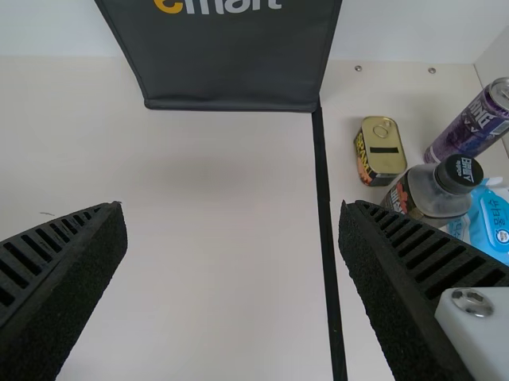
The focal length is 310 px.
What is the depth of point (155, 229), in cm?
45.2
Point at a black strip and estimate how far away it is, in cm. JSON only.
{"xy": [328, 230], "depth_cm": 45.5}
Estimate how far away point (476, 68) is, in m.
0.592
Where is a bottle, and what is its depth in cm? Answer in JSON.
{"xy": [437, 191], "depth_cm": 34.1}
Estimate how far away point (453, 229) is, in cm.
41.5
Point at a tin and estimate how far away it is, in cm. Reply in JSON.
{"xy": [381, 152], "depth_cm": 46.5}
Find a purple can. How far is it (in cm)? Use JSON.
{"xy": [469, 126], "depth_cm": 41.5}
